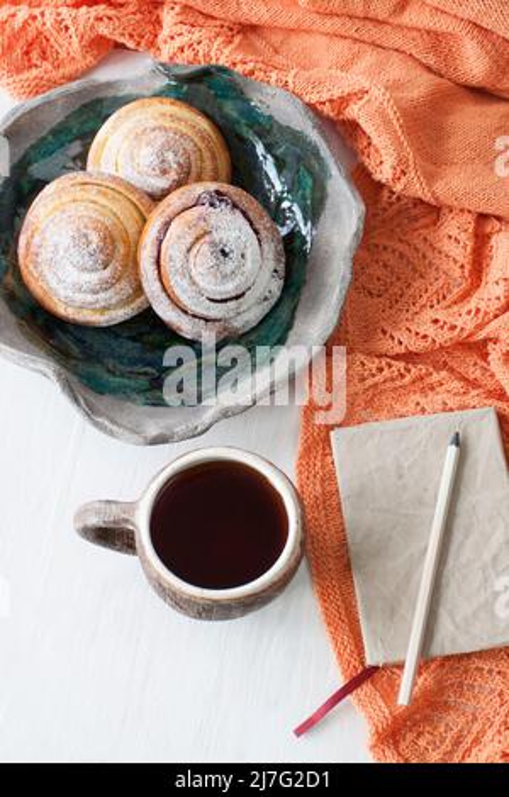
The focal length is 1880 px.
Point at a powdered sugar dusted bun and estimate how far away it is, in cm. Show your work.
Pixel: (211, 261)
Endpoints: (199, 183), (224, 336)
Apparent size = sqrt((224 - 199)**2 + (336 - 183)**2) = 155 px
True size ~ 9.3 cm
Depth = focal length * true size / apparent size = 1880 * 9.3 / 155 = 112.8 cm
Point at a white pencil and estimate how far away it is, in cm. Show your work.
Pixel: (428, 572)
Endpoints: (404, 704), (458, 433)
Apparent size = sqrt((458 - 404)**2 + (704 - 433)**2) = 276 px
True size ~ 16.4 cm
Depth = focal length * true size / apparent size = 1880 * 16.4 / 276 = 111.7 cm
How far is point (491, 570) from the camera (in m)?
1.12
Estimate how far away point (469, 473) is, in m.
1.14
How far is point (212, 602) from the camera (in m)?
1.05
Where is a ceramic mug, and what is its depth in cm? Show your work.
Pixel: (162, 579)
Endpoints: (75, 519), (301, 557)
Apparent size = sqrt((301 - 75)**2 + (557 - 519)**2) = 229 px
True size ~ 12.9 cm
Depth = focal length * true size / apparent size = 1880 * 12.9 / 229 = 105.9 cm
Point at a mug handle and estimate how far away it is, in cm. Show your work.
Pixel: (107, 524)
Endpoints: (77, 512), (134, 535)
Apparent size = sqrt((134 - 77)**2 + (535 - 512)**2) = 61 px
True size ~ 3.5 cm
Depth = focal length * true size / apparent size = 1880 * 3.5 / 61 = 107.9 cm
